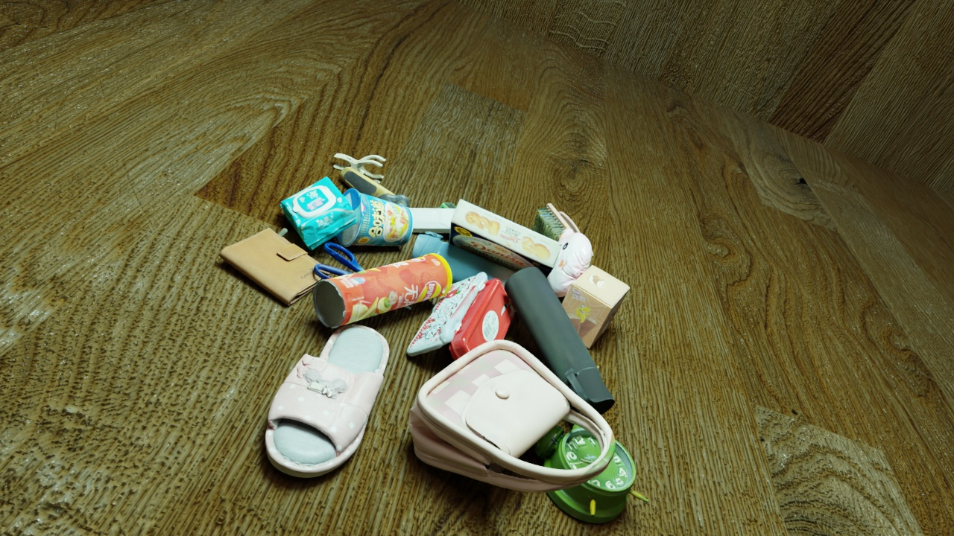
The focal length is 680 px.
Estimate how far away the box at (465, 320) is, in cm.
104.3
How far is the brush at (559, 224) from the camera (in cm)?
137.0
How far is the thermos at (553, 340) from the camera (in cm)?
101.3
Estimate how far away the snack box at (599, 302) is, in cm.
115.9
